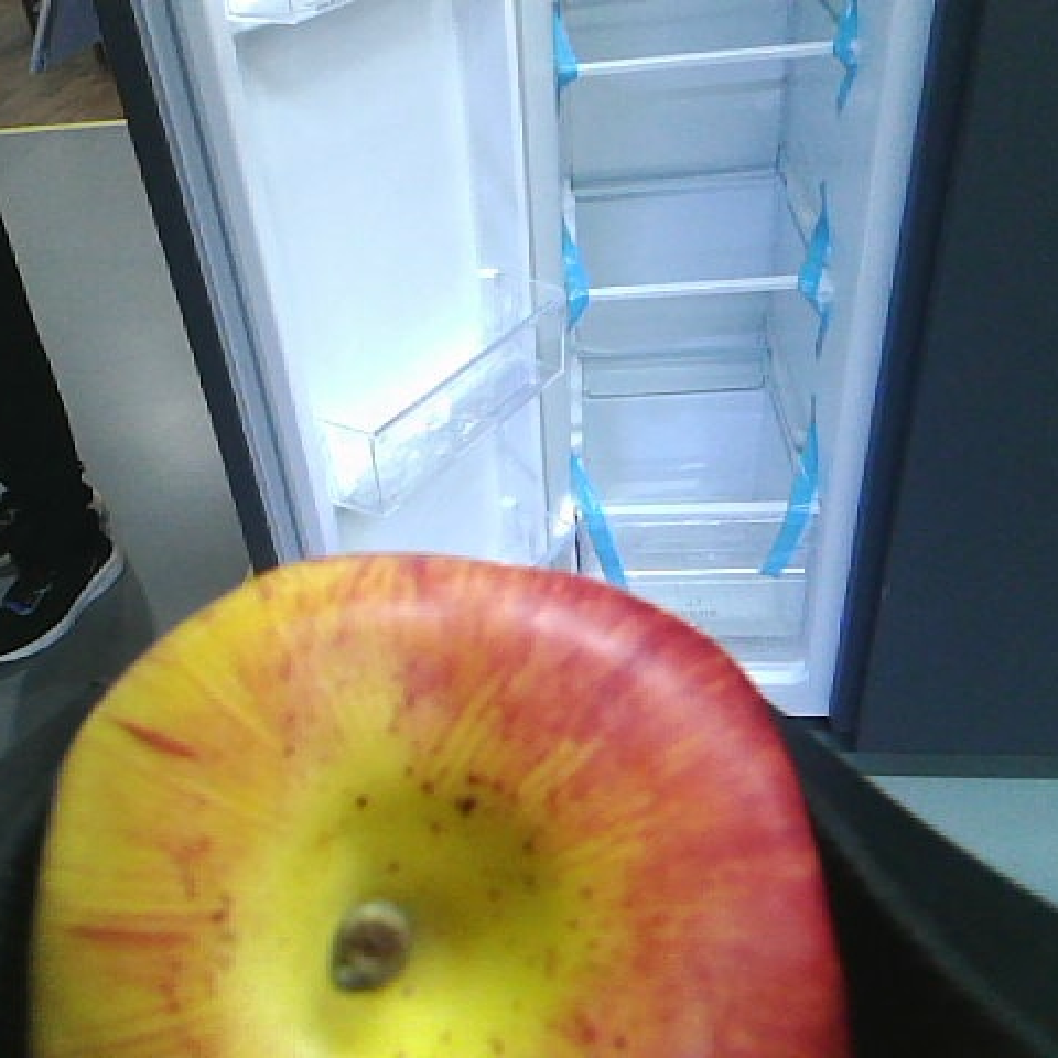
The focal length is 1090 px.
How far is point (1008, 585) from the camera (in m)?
1.22
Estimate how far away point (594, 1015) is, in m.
0.08
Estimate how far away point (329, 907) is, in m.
0.08
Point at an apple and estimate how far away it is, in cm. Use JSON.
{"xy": [435, 827], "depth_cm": 8.8}
